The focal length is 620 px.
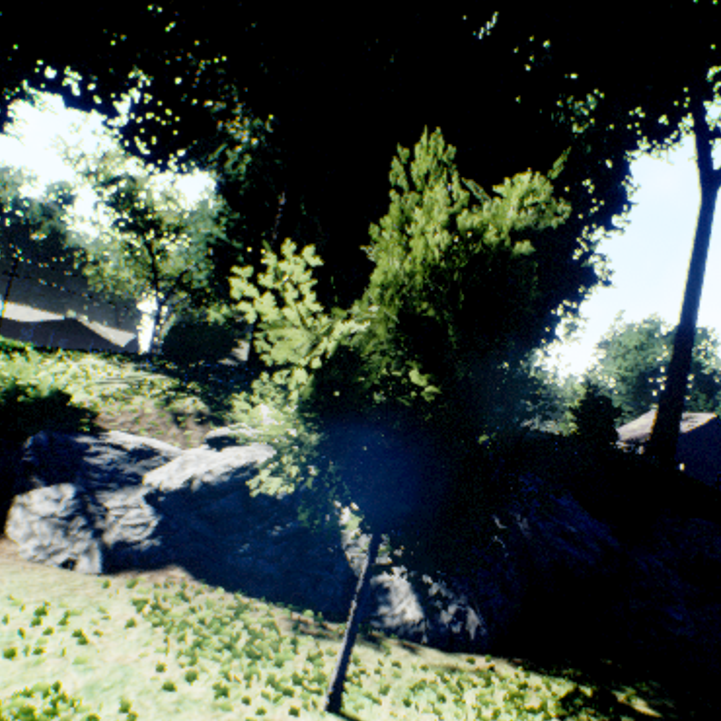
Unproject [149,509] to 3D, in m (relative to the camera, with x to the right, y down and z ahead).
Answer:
(-2.81, 2.08, 8.85)

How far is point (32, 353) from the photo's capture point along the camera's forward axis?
33.5ft

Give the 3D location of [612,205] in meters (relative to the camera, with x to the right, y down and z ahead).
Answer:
(11.74, -7.08, 28.24)

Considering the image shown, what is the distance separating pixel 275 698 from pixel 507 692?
8.75 feet

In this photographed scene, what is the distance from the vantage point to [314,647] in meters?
6.76

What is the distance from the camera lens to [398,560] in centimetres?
481

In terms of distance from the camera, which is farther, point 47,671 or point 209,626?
point 209,626

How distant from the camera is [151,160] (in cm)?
2635

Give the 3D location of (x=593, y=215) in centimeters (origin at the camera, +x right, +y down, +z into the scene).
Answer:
(1379, -843, 3599)

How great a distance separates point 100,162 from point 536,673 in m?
58.2

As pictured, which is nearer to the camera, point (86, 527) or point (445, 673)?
point (445, 673)

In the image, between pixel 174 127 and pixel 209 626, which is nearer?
pixel 209 626

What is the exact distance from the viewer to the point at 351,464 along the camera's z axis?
15.7 ft

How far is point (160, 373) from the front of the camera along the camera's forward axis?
45.2 feet

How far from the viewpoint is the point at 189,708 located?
5.05m

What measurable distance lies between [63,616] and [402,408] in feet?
13.5

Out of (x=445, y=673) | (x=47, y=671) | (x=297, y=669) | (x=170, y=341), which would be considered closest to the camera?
(x=47, y=671)

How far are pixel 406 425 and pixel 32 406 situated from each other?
624cm

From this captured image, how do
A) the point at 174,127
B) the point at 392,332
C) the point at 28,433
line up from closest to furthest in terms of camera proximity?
the point at 392,332
the point at 28,433
the point at 174,127

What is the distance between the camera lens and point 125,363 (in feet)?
48.2

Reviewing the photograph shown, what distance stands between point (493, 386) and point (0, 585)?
18.3 feet

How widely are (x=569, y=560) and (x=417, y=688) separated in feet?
12.6

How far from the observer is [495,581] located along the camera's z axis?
8.49 metres
